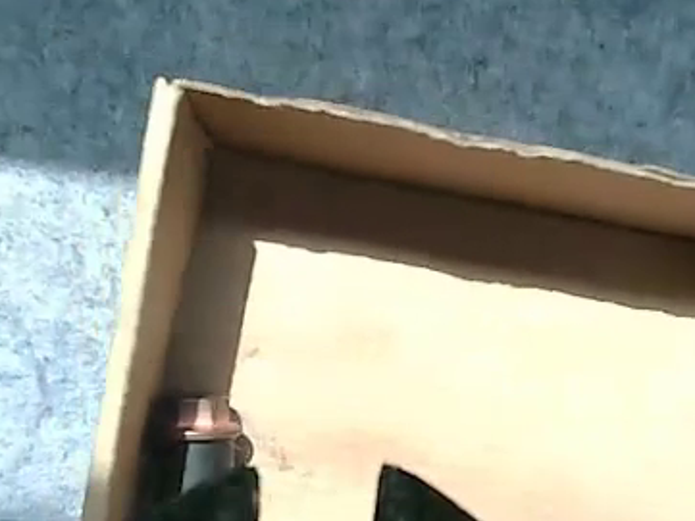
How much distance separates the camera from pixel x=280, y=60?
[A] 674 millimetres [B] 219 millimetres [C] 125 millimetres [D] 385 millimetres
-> [B] 219 millimetres
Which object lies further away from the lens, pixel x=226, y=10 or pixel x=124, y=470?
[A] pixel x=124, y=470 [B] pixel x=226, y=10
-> [B] pixel x=226, y=10
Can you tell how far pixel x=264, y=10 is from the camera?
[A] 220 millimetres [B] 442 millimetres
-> [A] 220 millimetres
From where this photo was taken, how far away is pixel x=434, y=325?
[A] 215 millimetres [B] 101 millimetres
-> [A] 215 millimetres
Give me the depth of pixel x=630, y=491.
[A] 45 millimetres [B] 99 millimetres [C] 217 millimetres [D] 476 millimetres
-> [C] 217 millimetres
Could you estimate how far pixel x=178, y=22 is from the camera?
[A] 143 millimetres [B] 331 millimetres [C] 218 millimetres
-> [C] 218 millimetres
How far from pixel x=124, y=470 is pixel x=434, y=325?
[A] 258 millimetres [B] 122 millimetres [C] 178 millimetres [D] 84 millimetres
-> [D] 84 millimetres
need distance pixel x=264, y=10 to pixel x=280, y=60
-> 13 millimetres
